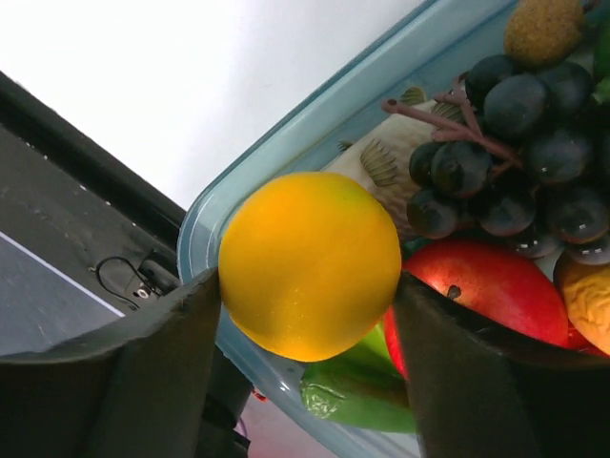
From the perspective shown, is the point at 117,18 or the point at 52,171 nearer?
the point at 117,18

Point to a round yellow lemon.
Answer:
[310,262]

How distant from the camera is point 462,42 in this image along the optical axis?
0.432ft

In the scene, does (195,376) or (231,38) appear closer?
(195,376)

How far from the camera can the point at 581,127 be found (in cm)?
10.4

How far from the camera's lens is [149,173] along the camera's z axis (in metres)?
0.253

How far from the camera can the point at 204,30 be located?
186 millimetres

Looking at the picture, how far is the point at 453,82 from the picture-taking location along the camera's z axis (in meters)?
0.128

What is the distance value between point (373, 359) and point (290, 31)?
0.173 metres

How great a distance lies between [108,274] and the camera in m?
0.323

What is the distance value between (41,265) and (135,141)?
0.197 m

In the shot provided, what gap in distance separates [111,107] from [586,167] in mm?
242

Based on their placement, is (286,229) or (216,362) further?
(216,362)

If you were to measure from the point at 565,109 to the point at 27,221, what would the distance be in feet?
1.230

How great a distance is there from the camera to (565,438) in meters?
0.053

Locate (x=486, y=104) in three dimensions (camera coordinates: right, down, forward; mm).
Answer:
(54, -37, 111)

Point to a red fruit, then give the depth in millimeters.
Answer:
(486, 291), 145 millimeters

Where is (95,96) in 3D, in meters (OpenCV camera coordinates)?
(-0.129, -0.080, 0.228)

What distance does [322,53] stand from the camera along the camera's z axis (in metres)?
0.179
